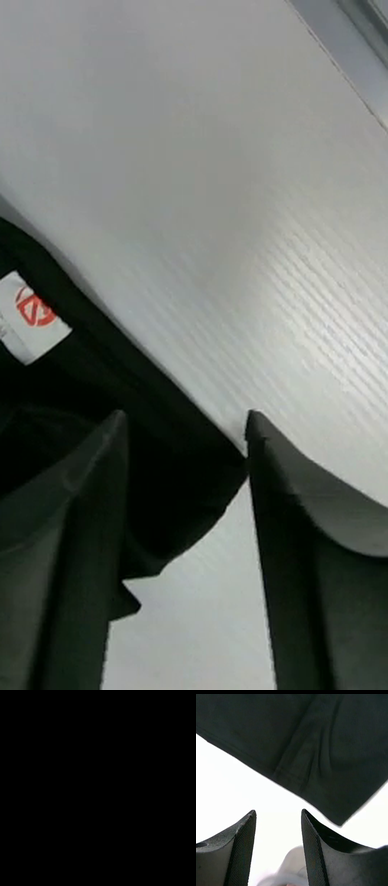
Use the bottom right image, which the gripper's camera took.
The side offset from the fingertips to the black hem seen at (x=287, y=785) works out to 1.3cm to the right.
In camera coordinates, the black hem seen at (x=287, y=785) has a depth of 22.2cm.
